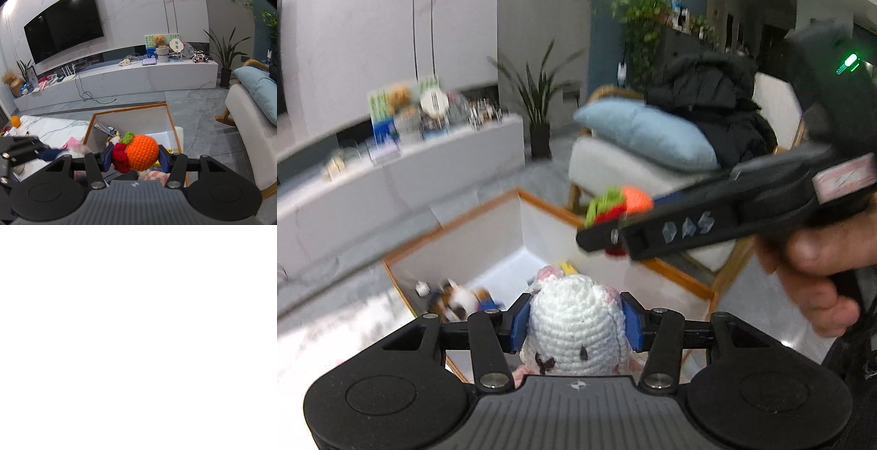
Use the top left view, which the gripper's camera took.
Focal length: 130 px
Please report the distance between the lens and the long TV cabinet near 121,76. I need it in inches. 50.1 inches.
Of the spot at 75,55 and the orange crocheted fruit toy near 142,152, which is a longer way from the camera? The spot at 75,55.
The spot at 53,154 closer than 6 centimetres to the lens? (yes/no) No.
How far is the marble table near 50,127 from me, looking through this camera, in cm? 53.5 centimetres.
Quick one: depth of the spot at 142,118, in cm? 36.6 centimetres.
